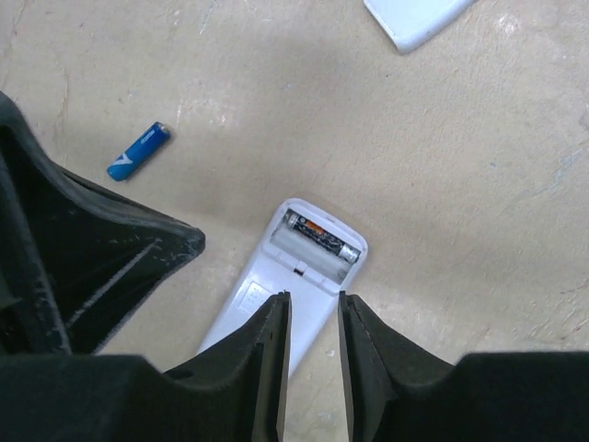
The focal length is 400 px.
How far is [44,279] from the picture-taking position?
0.377ft

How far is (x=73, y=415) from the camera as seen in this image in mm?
32

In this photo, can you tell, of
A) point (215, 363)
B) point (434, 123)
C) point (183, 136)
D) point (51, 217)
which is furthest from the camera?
point (183, 136)

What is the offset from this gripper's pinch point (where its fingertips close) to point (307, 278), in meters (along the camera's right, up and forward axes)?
(0.000, -0.003, 0.067)

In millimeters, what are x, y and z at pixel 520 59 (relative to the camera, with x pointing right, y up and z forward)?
(113, 81, 192)

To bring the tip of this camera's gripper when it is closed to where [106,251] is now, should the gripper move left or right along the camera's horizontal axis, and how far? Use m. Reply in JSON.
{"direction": "left", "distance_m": 0.076}

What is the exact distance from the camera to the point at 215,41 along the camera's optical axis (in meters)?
0.22

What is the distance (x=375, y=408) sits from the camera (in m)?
0.07

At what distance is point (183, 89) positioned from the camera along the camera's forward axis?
0.23 metres

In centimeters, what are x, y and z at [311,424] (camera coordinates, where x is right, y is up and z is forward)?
(1.1, -12.7, 24.6)

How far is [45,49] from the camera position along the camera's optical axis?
0.792 feet

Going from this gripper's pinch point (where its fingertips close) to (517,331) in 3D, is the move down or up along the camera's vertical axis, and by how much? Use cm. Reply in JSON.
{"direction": "down", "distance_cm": 3.3}

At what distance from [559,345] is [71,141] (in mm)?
305

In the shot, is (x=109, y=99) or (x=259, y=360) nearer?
(x=259, y=360)

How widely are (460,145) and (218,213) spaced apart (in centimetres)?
13.9

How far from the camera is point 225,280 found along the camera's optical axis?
9.52 inches

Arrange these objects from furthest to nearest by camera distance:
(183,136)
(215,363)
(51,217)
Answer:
(183,136) > (51,217) > (215,363)

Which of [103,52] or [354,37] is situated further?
[103,52]

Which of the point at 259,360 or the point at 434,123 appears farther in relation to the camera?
the point at 434,123

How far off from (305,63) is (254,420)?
0.18 meters

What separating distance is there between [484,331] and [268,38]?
0.20 meters

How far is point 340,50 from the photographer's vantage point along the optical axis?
0.684 ft

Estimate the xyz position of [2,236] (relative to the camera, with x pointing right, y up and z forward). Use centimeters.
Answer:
(-6.8, -0.4, 9.6)

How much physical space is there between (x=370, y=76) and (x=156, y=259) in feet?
0.45

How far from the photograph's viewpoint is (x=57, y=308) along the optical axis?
13.7cm

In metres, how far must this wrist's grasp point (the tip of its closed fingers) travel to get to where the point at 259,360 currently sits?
0.07

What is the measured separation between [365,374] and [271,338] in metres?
0.03
